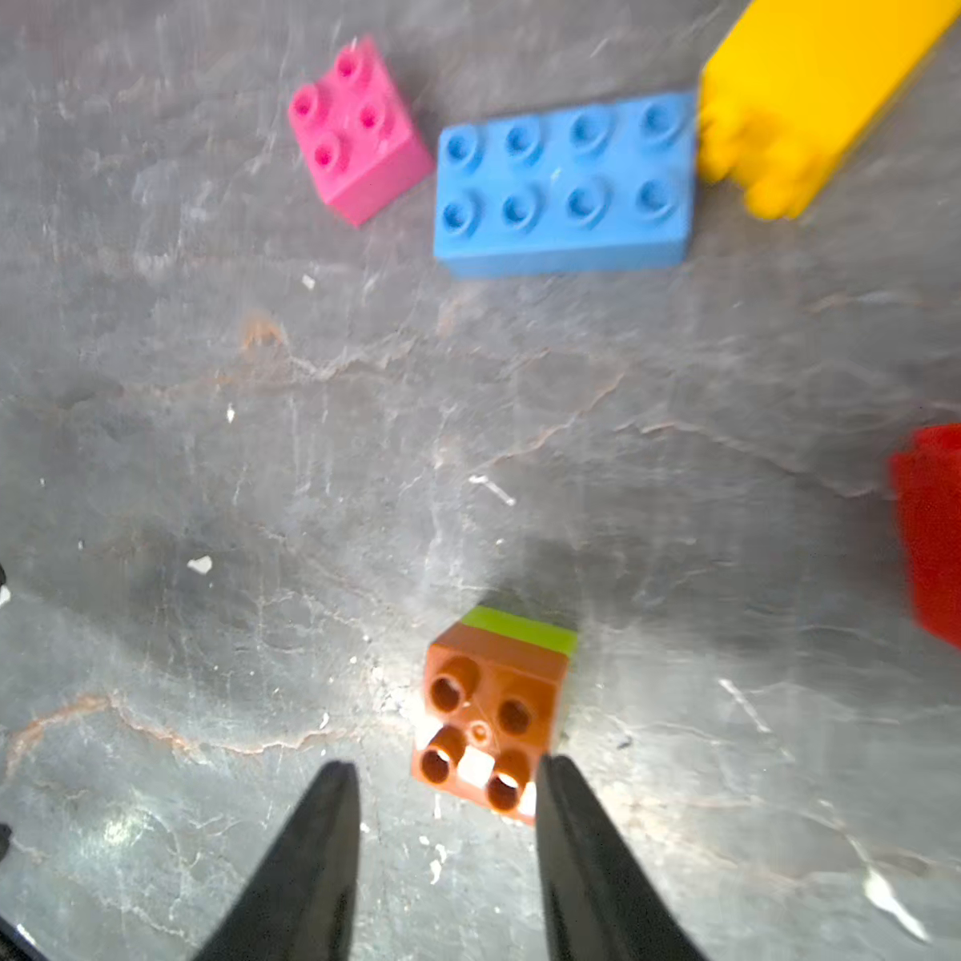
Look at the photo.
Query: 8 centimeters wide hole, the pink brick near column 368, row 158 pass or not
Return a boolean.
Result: true
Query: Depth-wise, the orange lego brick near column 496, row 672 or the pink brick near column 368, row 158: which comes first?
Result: the orange lego brick
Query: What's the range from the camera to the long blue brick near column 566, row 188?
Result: ~13 centimeters
